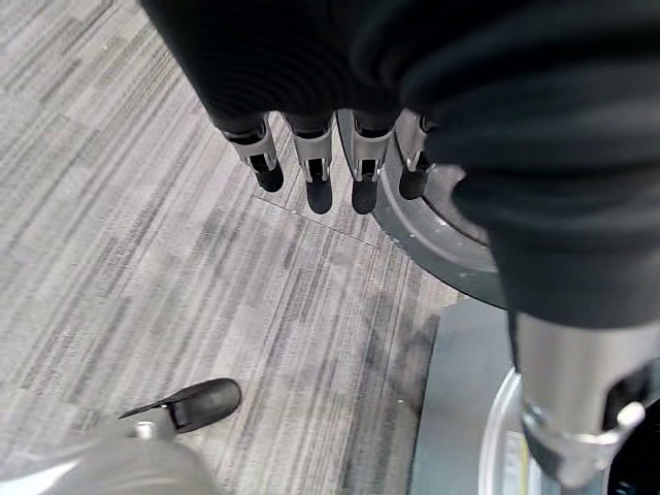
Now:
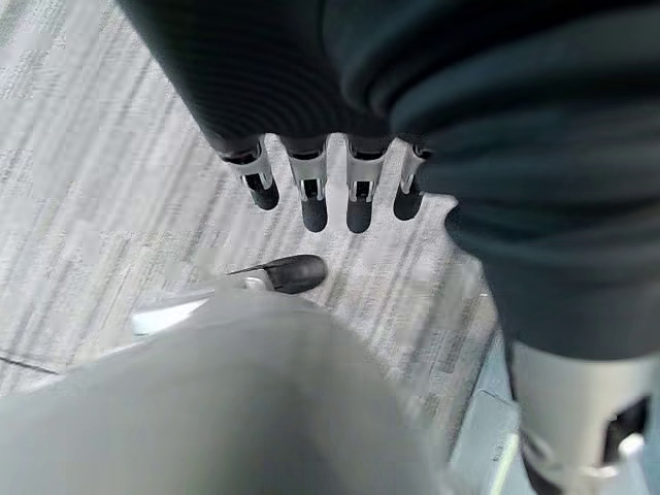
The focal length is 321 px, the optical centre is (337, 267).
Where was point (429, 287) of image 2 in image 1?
[349, 399]
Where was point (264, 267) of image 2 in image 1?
[167, 402]
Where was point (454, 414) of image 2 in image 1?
out of view
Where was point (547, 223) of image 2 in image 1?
on the gripper
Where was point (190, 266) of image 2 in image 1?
[78, 408]
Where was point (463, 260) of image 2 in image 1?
[379, 367]
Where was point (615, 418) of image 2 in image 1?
on the gripper
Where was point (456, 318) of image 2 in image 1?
[379, 429]
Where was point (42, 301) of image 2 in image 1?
out of view
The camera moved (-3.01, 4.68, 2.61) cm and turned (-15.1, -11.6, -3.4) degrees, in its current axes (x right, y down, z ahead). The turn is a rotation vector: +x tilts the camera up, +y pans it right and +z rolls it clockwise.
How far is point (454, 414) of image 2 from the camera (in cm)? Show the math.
Same point in image 1: out of view, so can't triangulate
Estimated depth: about 55.0 cm
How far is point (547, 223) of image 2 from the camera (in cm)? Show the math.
Same point in image 1: it moves with the camera, so can't triangulate
Estimated depth: about 5.4 cm
